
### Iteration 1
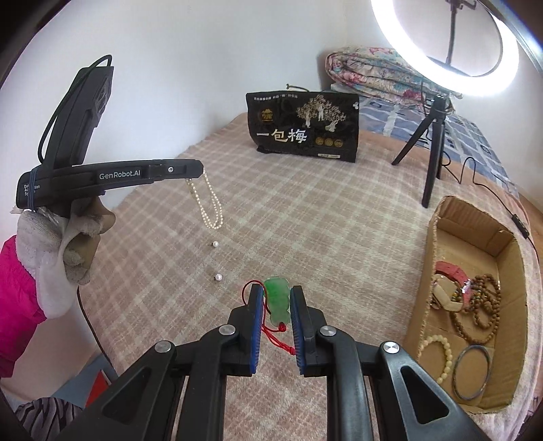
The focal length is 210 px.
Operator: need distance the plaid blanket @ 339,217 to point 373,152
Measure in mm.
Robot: 244 mm
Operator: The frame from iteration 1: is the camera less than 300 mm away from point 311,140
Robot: no

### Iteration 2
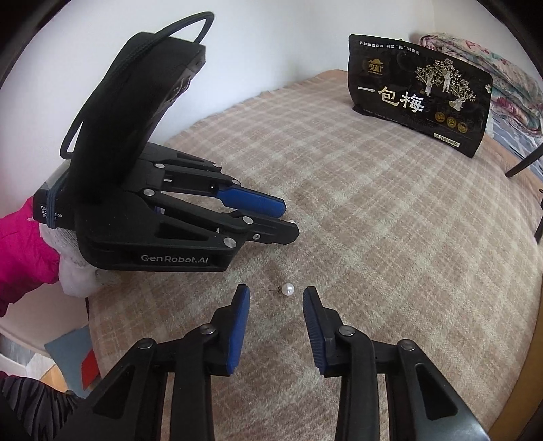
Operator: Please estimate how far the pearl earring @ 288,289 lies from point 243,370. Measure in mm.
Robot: 66 mm
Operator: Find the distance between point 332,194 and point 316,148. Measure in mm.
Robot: 82 mm
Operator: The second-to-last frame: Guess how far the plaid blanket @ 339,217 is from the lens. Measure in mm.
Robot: 300 mm
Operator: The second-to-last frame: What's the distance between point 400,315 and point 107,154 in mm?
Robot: 623 mm

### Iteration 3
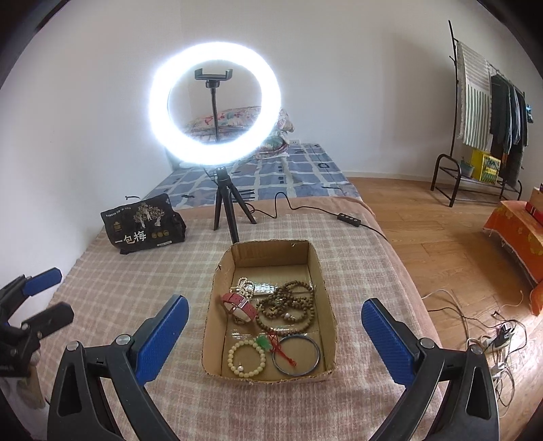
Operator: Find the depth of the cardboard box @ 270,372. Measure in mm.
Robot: 256 mm
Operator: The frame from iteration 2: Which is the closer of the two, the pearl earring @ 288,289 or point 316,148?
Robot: the pearl earring @ 288,289
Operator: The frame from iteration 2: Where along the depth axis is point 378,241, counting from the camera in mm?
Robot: 153 mm
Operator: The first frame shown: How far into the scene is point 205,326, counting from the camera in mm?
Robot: 219 mm
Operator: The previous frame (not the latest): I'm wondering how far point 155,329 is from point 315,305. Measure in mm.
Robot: 137 mm
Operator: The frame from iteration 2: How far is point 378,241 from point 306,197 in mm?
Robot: 76 mm
